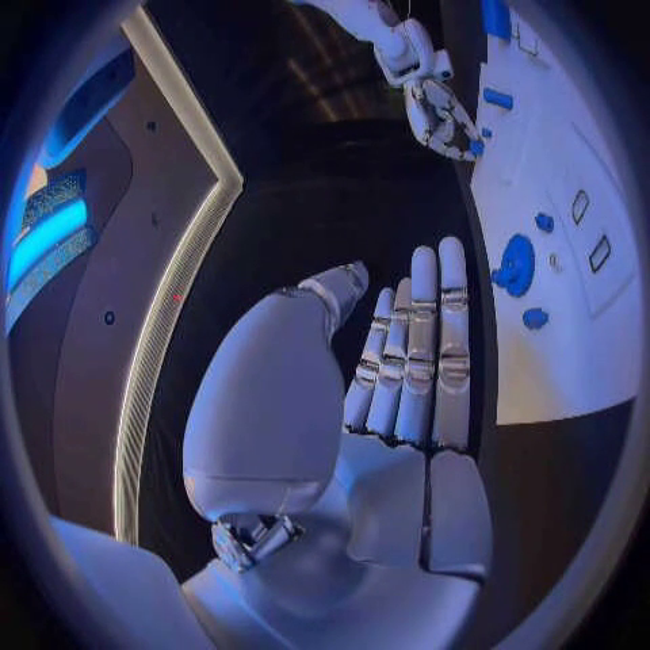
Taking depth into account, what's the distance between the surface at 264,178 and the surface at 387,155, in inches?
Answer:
Just about 45.5 in.
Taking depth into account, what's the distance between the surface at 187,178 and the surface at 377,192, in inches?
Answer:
Just about 60.4 in.
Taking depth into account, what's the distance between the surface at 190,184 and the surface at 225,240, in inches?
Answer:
Just about 22.2 in.
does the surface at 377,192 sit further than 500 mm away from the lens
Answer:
Yep
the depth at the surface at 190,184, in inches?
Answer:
It's about 43.9 in away.
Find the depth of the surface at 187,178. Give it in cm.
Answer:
Roughly 108.0 cm from the viewpoint.
